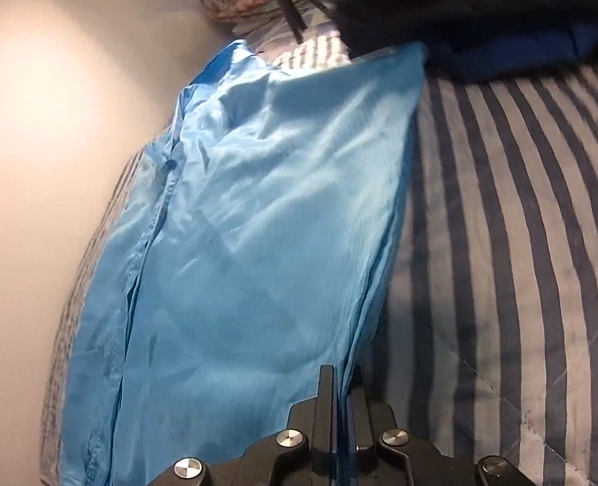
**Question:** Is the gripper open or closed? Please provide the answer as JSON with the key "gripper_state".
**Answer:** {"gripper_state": "closed"}

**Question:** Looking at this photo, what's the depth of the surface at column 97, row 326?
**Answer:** That's 33.2 centimeters.

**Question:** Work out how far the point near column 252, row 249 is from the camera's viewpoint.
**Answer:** About 24.4 centimeters from the camera.

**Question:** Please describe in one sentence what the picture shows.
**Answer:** A black gripper is positioned at the edge of a light-blue piece of fabric that lies on a striped bed cover, with dark fabric in the background.

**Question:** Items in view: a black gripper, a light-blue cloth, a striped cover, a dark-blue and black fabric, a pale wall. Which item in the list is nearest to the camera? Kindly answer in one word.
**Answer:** Gripper

